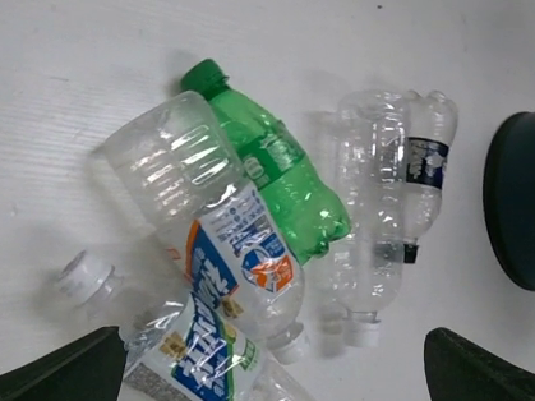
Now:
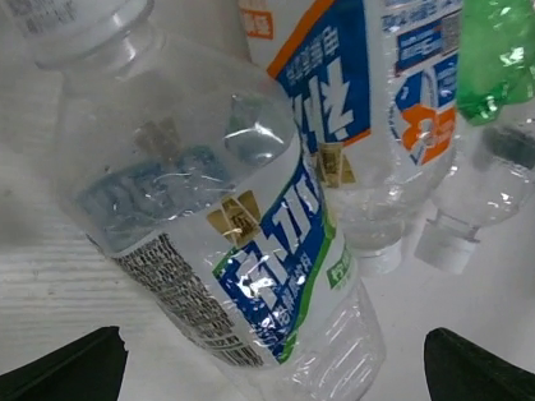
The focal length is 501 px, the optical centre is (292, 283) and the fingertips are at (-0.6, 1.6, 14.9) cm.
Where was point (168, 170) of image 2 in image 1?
[144, 332]
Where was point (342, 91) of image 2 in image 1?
[216, 271]
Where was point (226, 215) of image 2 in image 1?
[167, 345]
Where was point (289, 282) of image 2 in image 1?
[216, 372]
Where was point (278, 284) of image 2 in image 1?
[210, 374]
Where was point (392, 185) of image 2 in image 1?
[266, 306]
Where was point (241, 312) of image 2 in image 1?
[194, 393]
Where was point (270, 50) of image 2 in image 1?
[182, 263]
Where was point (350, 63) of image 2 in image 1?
[213, 259]
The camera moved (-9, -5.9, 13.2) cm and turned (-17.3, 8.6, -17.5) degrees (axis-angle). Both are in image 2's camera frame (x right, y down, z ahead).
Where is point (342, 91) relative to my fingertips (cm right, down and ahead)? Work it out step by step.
Same point in image 1: (216, 271)
Lens distortion: small
Without the rotation = (216, 271) rotated by (17.3, -8.6, 17.5) degrees = (162, 75)
Shift in x = 162 - 342 = -180 px
Pixels from centre = 162 - 292 = -130 px
Depth = (focal length × move right - pixels from centre × move ahead) / shift = (501 × (-9) - (-130) × 13.2) / (-180) = (-4509 - (-1716)) / (-180) = -2793 / (-180) = 15.5 cm
Right of the camera = (x - centre x) × depth / focal length = (342 - 292) × 15.5 / 501 = 1.5 cm
Down from the camera = (y - centre y) × depth / focal length = (91 - 283) × 15.5 / 501 = -5.9 cm
From the fingertips = (right, down, depth) - fingertips = (1.5, -5.9, 15.5) - (-0.6, 1.6, 14.9) = (2.1, -7.5, 0.6) cm
Between the fingers? no
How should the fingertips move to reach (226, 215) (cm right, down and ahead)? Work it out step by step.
Same point in image 1: (167, 345)
Lens distortion: small
Without the rotation = (167, 345) rotated by (17.3, -8.6, 17.5) degrees = (90, 138)
Shift in x = 90 - 226 = -136 px
Pixels from centre = 90 - 292 = -202 px
Depth = (focal length × move right - pixels from centre × move ahead) / shift = (501 × (-9) - (-202) × 13.2) / (-136) = (-4509 - (-2666.4)) / (-136) = -1842.6 / (-136) = 13.5 cm
Right of the camera = (x - centre x) × depth / focal length = (226 - 292) × 13.5 / 501 = -1.8 cm
Down from the camera = (y - centre y) × depth / focal length = (215 - 283) × 13.5 / 501 = -1.8 cm
From the fingertips = (right, down, depth) - fingertips = (-1.8, -1.8, 13.5) - (-0.6, 1.6, 14.9) = (-1.2, -3.4, -1.4) cm
Between the fingers? no
